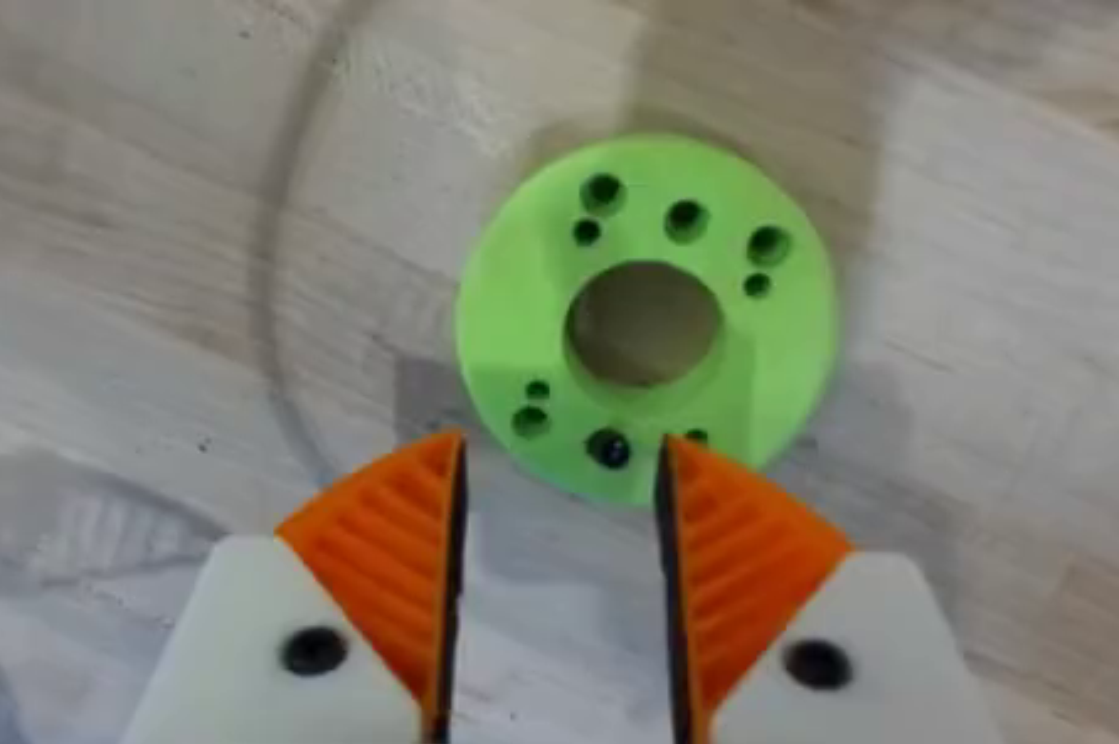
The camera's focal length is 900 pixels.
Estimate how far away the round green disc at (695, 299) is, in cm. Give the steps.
Physical span: about 8.7 cm
Edges: (462, 371), (827, 259)
Span in the image = sqrt((827 - 462)^2 + (371 - 259)^2) = 382 px
Distance = focal length * physical span / span in the image = 900 * 8.7 / 382 = 20.5 cm
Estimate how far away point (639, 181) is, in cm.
19.6
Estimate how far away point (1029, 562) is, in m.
0.25
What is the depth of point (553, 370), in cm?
21.5
